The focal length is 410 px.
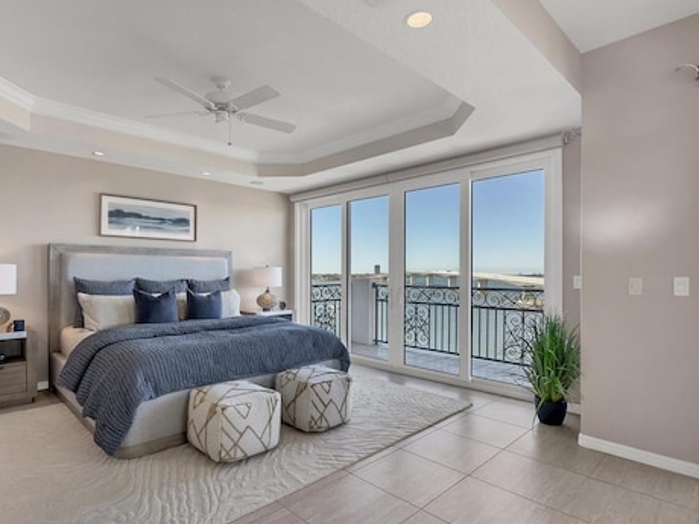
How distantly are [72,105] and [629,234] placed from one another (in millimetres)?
4838

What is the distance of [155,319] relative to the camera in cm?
412

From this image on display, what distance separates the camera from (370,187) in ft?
18.3

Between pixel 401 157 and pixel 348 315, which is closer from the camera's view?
pixel 401 157

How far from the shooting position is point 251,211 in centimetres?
615

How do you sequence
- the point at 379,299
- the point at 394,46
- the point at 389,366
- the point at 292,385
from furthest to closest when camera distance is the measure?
the point at 379,299
the point at 389,366
the point at 292,385
the point at 394,46

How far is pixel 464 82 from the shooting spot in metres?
2.91

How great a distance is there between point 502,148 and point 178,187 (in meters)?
3.92

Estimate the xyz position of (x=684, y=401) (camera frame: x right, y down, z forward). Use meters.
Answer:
(2.09, 0.89, 2.70)

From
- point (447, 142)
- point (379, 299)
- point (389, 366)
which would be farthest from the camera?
point (379, 299)

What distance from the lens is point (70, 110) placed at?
390 cm

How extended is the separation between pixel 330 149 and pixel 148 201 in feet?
7.77

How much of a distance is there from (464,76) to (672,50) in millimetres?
1299

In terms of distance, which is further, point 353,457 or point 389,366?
point 389,366

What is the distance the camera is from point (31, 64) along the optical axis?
9.98 ft

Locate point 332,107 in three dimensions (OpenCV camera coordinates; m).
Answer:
(-0.19, -1.49, 4.04)

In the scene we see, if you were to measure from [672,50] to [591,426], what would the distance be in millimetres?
2555

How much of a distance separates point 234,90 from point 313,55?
2.84 feet

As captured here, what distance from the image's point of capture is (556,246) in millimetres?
3959

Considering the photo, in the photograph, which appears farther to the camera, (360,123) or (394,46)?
(360,123)

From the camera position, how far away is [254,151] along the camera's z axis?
5397mm

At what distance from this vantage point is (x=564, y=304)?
3908 mm

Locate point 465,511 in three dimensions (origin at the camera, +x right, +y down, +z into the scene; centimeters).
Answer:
(61, 132, 217)
